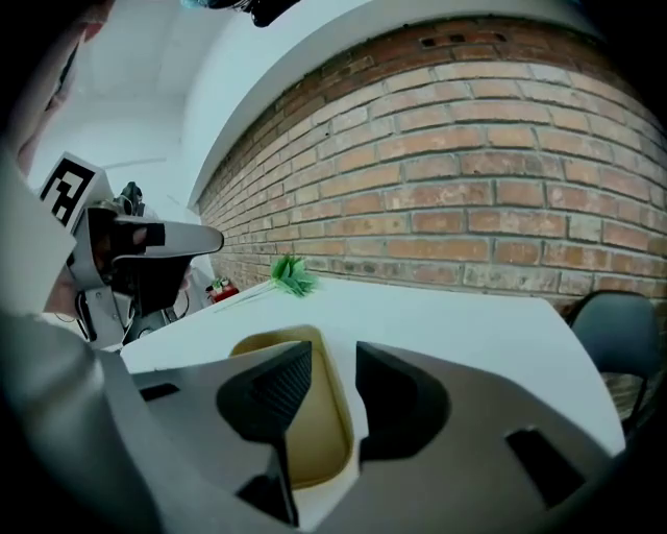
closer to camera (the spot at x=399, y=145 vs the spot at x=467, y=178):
The spot at x=467, y=178
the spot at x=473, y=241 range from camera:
10.1 in
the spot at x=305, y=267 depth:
22.6 in
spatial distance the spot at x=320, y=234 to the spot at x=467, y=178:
15.9 in
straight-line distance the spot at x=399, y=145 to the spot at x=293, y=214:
15.5 in
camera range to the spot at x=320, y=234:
19.2 in
